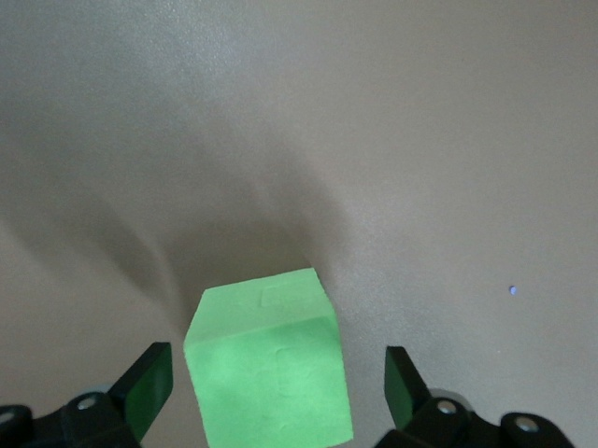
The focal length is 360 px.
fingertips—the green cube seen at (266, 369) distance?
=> I'd put it at 0.025 m.
